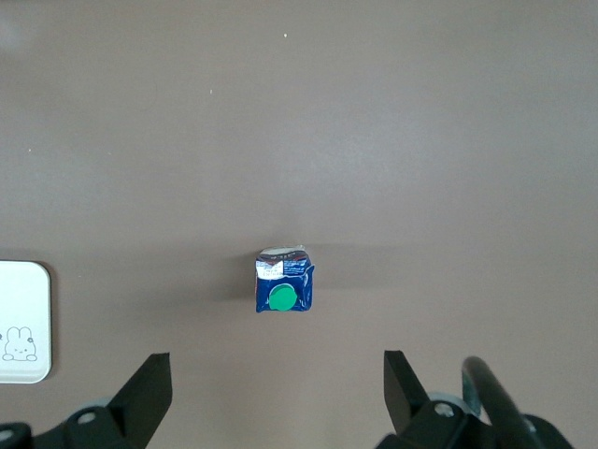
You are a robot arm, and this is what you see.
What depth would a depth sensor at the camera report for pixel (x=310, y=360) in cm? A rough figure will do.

66 cm

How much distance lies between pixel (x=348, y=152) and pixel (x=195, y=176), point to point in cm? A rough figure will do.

26 cm

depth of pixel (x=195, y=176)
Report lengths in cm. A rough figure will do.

62 cm

